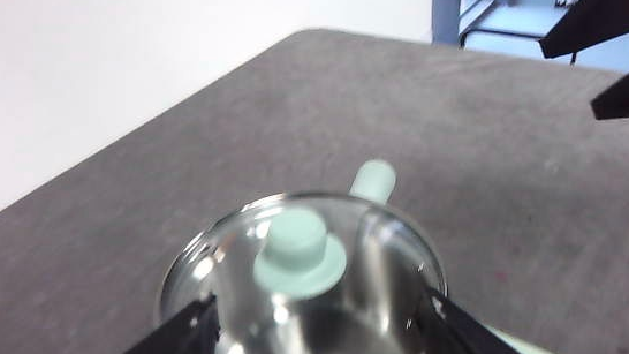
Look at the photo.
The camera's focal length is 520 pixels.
Tell me the distance from the viewpoint to the lid @ (316, 276). -> 26.8 cm
